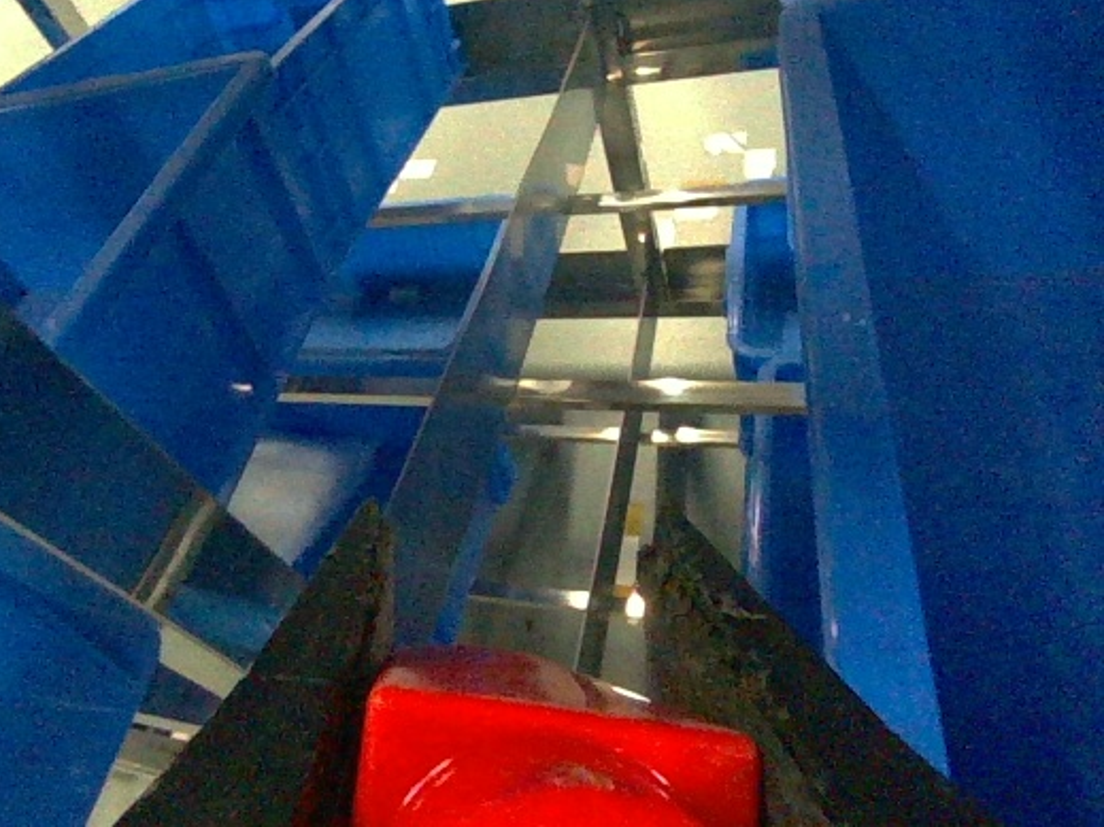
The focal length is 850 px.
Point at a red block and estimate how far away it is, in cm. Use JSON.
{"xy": [481, 736], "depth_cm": 7.3}
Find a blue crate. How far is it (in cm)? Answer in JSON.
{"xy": [926, 183], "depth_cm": 43.9}
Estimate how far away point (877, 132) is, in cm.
42.7
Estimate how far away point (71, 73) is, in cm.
80.8
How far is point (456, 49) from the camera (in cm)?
91.1
